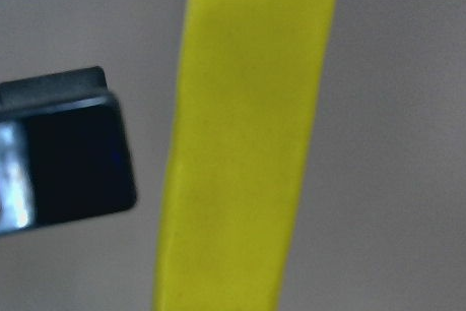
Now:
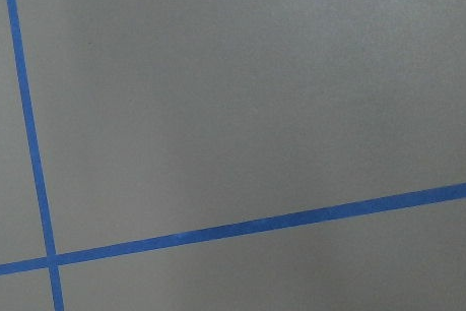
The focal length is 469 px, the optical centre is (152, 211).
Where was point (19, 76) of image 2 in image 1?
out of view
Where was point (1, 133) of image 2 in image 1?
out of view
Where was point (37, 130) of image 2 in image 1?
out of view
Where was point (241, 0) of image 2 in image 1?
out of view
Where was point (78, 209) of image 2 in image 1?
out of view
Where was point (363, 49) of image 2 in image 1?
out of view
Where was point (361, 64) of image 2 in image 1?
out of view
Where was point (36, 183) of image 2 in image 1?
out of view
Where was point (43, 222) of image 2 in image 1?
out of view
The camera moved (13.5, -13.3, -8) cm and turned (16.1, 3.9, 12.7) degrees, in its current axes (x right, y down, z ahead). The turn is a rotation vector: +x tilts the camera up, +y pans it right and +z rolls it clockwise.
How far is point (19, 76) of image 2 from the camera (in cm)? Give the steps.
Same point in image 1: out of view, so can't triangulate
Depth by eye: about 44.7 cm
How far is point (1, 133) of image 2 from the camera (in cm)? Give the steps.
Same point in image 1: out of view, so can't triangulate
Depth by eye: about 45.3 cm
